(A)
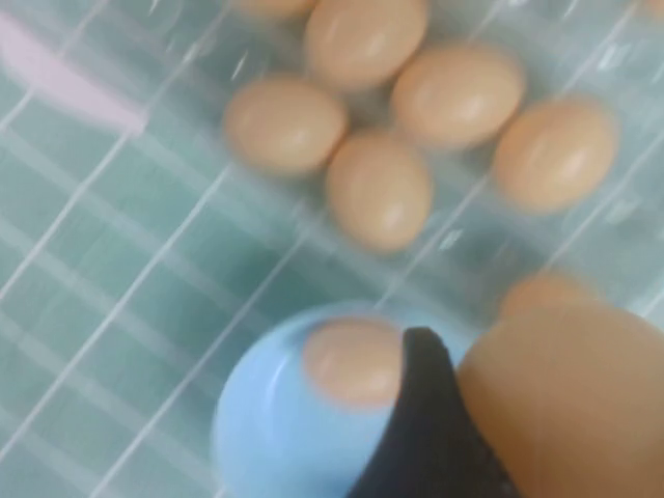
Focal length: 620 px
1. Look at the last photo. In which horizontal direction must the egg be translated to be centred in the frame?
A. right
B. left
B. left
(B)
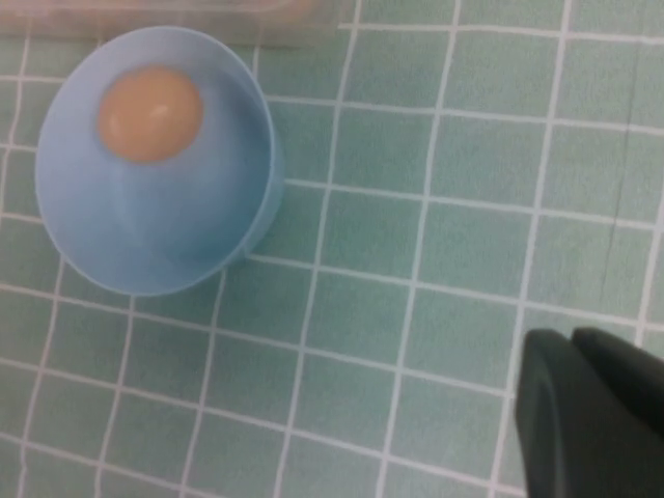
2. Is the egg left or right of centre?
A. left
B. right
A. left
